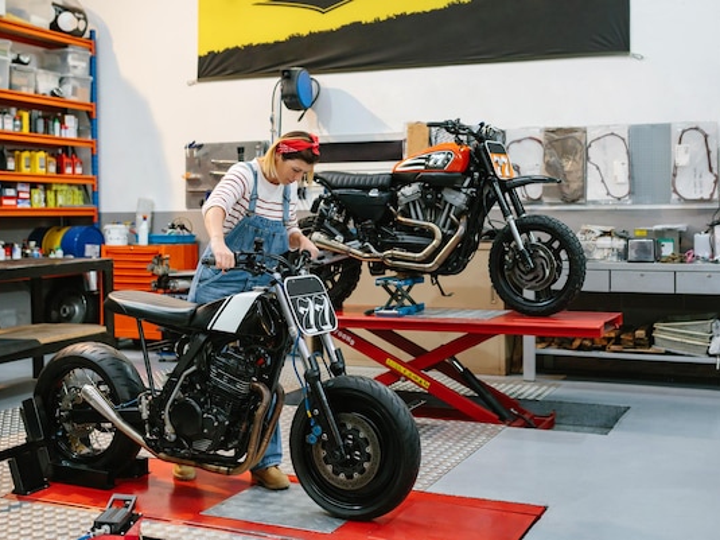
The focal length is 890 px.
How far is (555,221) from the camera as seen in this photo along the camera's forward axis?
5.04 metres

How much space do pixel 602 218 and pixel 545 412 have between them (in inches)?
76.9

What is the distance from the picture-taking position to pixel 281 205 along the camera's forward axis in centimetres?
382

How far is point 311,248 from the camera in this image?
12.1 feet

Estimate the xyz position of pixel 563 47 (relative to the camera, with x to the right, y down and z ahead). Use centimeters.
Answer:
(155, -170, 682)

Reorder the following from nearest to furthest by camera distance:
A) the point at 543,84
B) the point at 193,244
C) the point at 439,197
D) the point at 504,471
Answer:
the point at 504,471 → the point at 439,197 → the point at 543,84 → the point at 193,244

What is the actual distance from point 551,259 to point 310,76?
3.46m

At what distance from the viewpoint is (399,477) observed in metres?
3.14

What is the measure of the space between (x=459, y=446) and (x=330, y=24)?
174 inches

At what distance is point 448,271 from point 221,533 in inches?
105

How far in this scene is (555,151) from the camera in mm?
6787

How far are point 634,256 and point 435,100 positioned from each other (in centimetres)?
212

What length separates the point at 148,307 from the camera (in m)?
3.54

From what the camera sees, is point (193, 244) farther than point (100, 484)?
Yes

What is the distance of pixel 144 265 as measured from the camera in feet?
25.8

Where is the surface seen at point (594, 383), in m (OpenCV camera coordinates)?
(1.67, 0.81, 6.37)

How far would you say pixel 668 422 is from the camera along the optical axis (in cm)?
509

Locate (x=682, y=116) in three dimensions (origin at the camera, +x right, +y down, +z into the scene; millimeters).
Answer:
(2344, -1113, 6476)

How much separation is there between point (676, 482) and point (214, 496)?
6.52 feet

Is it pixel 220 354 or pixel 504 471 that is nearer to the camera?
pixel 220 354

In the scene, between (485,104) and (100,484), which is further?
(485,104)

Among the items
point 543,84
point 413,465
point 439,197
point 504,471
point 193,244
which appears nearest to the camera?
point 413,465

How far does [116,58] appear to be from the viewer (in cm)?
863
